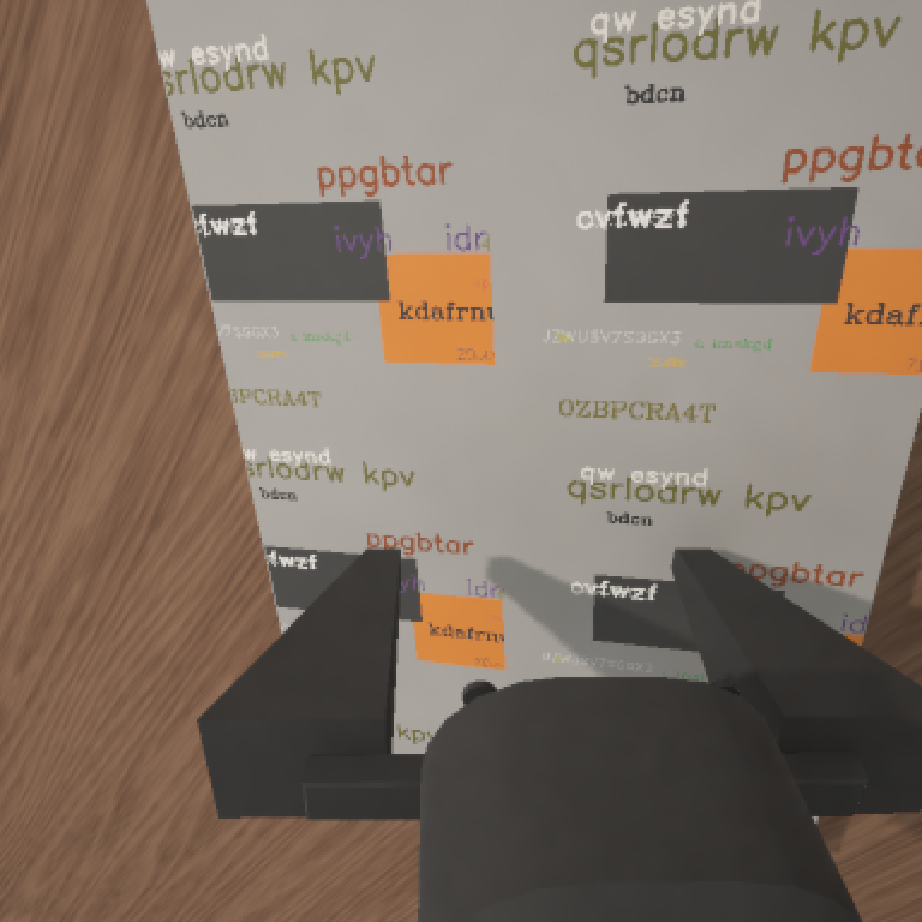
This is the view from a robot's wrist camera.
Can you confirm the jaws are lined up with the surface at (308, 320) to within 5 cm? No.
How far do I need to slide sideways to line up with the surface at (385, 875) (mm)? Left by 44 mm.
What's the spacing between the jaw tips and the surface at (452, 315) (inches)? Roughly 2.3 in.
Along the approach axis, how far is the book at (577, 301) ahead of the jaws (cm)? Roughly 1.2 cm.
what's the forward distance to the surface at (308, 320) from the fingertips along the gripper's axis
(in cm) Roughly 2.6 cm.
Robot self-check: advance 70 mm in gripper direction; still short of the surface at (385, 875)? No.
